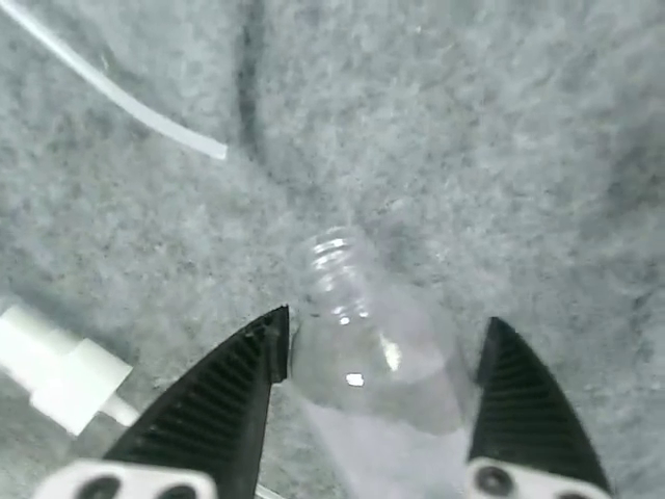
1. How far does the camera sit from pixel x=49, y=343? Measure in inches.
5.2 inches.
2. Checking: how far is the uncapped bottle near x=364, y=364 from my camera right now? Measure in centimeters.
12.0 centimeters.
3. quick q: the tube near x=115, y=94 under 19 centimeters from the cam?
Yep.
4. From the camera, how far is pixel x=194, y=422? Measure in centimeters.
9.1 centimeters.
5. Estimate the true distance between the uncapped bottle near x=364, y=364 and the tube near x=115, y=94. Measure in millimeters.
89 millimeters.
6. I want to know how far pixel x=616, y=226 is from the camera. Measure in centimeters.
11.5 centimeters.
